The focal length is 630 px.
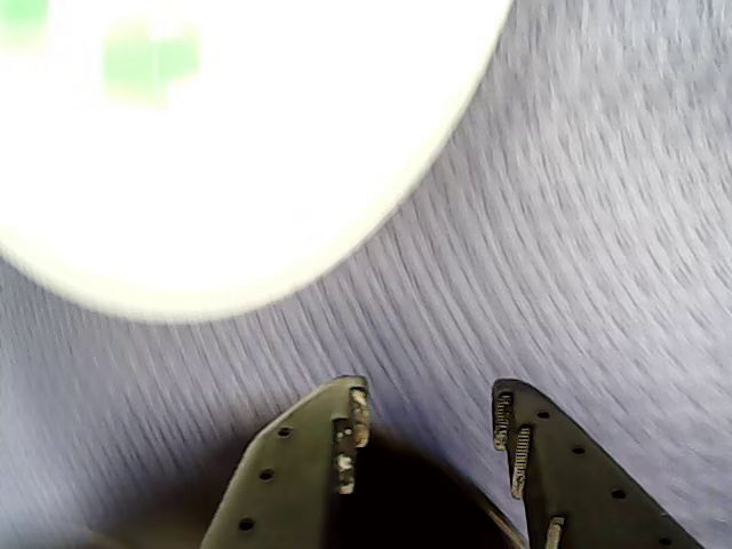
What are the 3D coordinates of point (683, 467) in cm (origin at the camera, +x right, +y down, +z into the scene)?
(9.0, 6.5, 18.0)

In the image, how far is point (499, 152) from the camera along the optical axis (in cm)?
16.8

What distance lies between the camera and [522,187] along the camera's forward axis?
169 mm

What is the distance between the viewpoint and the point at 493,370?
7.23 inches

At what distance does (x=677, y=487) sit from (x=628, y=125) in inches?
4.67

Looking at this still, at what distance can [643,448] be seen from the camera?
0.593ft

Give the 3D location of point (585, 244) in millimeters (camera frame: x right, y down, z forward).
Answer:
(48, -7, 169)

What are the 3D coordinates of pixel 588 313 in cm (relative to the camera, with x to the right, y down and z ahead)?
(5.1, 1.2, 17.5)

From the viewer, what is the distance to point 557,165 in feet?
0.538

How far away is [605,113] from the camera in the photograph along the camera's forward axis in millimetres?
154

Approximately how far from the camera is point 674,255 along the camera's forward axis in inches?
6.31

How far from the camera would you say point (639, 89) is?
0.486ft

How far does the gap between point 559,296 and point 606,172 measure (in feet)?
0.127

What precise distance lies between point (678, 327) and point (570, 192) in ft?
0.167

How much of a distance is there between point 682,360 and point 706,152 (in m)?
0.062

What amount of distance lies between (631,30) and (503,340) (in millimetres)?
97

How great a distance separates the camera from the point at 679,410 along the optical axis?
17.4 centimetres
